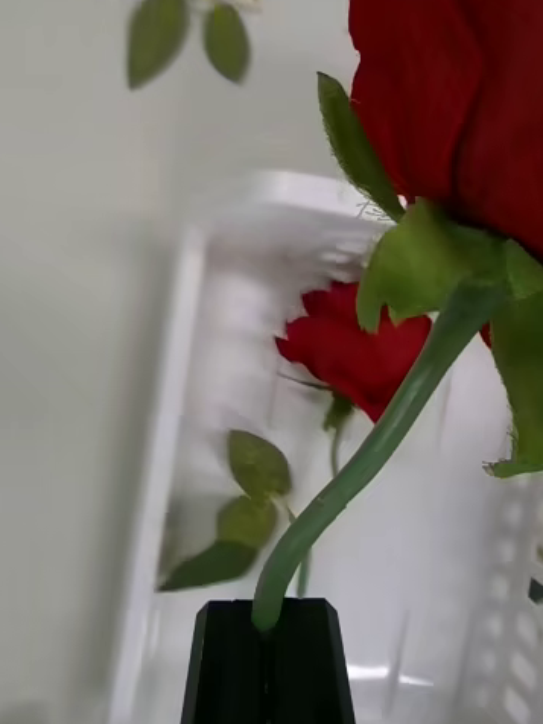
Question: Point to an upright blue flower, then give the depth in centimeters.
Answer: This image doesn't seem to have an upright blue flower in it.

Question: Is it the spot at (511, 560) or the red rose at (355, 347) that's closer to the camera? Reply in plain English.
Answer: Checking the spot at (511, 560) against the red rose at (355, 347), the one with less depth is the red rose at (355, 347).

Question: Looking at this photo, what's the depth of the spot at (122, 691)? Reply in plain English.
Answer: From where the picture was taken, the spot at (122, 691) is about 34.8 cm away.

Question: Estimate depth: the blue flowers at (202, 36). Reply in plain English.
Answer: The camera can't see the blue flowers from here.

